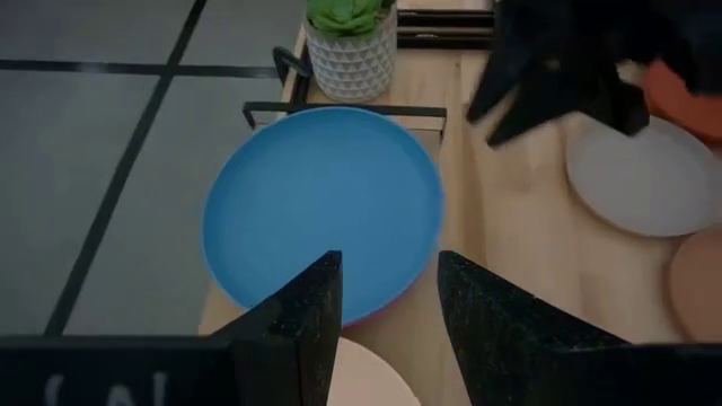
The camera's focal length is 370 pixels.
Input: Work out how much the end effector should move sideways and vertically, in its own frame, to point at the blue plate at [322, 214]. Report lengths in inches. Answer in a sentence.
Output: Move the gripper 1.8 inches left and 2.3 inches down.
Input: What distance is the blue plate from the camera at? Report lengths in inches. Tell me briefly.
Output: Looks like 12.4 inches.
